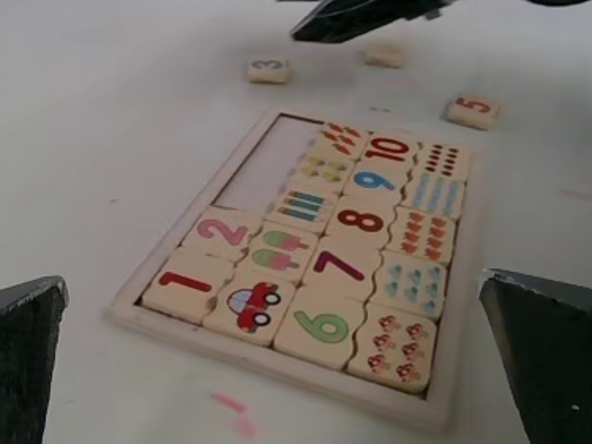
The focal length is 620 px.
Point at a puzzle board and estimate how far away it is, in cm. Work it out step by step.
Position in the image: (316, 269)
Opposite edges: (193, 203), (468, 295)
Apparent size = √((468 − 193)² + (295 − 203)²) = 290 px
Real size ≈ 13.0 cm
Distance from the camera = focal length × real size / apparent size = 620 × 13.0 / 290 = 27.8 cm
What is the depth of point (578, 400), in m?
0.076
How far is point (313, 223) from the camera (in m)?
0.287
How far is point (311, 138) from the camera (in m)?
0.358
